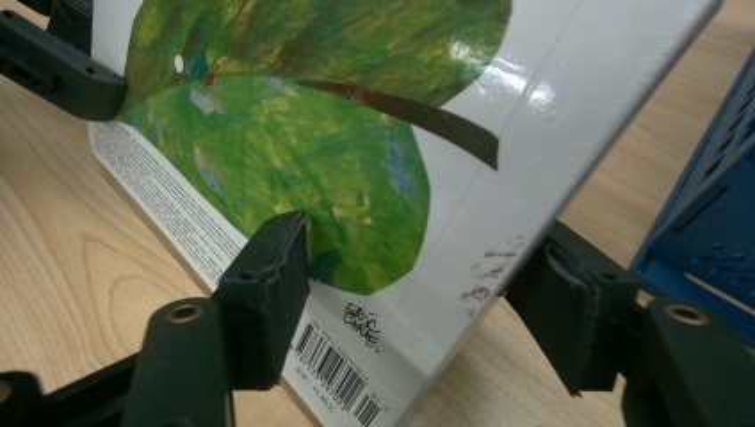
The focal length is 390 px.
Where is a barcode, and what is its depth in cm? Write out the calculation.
Pixel: (321, 356)
Edges: (301, 337), (357, 397)
Size in the image = √((357 - 301)² + (397 - 337)²) = 82 px
True size ≈ 2.0 cm
Distance from the camera = focal length × true size / size in the image = 390 × 2.0 / 82 = 9.5 cm
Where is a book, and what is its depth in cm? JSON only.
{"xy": [415, 120], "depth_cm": 7.5}
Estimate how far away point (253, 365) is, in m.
0.068
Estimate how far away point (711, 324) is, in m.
0.059
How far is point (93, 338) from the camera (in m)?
0.137
